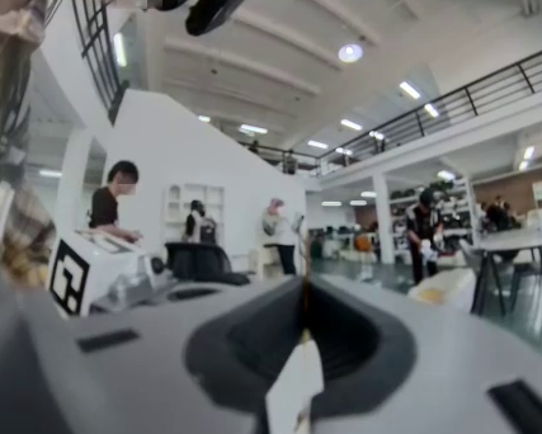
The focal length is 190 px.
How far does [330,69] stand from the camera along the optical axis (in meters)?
5.006

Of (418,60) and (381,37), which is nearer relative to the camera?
(418,60)

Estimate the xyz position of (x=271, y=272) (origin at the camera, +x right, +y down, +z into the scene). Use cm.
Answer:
(-1.4, 102.8, 358.2)

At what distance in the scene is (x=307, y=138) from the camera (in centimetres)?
735.9

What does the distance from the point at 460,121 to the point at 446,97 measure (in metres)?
0.708

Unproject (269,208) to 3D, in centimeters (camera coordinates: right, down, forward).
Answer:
(-2.8, -15.8, 374.0)

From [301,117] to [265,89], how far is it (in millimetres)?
1964

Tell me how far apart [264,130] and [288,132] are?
1.119 m

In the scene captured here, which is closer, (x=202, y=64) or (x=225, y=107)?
(x=202, y=64)

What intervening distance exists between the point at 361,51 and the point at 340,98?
2394 mm

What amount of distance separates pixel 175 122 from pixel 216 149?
91.1 cm

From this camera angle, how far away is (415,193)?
11.145ft

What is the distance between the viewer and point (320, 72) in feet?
17.122

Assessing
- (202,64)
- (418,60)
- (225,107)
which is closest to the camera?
(418,60)

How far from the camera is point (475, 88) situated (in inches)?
72.17

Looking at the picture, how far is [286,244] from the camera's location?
3544 millimetres

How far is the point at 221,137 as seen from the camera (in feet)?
11.669

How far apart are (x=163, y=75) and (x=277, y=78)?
3912 mm

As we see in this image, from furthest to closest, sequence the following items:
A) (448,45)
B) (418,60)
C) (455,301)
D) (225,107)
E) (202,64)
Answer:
(225,107) > (202,64) > (418,60) > (448,45) > (455,301)

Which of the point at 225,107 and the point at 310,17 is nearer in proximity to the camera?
the point at 310,17

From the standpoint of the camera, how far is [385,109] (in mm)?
5541

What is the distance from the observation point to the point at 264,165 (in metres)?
3.949

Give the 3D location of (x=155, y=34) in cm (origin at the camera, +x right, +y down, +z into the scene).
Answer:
(-295.5, -400.3, 300.8)
